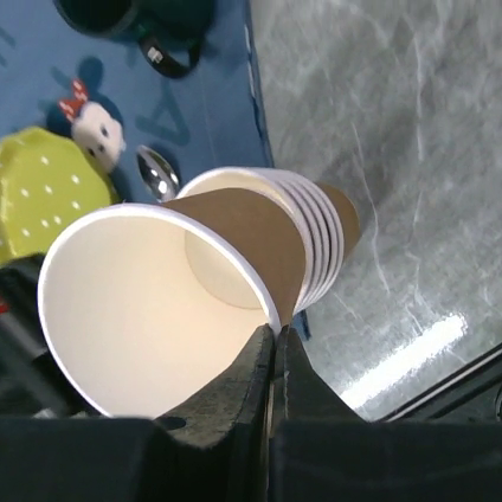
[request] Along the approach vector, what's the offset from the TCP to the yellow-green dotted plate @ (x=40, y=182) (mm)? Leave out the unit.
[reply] 296
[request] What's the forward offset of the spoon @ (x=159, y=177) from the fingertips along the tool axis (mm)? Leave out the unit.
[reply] 247
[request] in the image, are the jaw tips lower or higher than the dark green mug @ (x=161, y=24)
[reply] lower
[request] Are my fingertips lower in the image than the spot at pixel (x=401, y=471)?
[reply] no
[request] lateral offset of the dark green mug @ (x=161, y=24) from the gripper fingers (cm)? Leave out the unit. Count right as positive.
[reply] -8.9
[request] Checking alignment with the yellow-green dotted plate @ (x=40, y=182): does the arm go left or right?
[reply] left
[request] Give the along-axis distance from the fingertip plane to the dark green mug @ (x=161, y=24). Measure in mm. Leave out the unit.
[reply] 264
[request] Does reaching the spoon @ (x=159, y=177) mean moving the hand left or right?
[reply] left
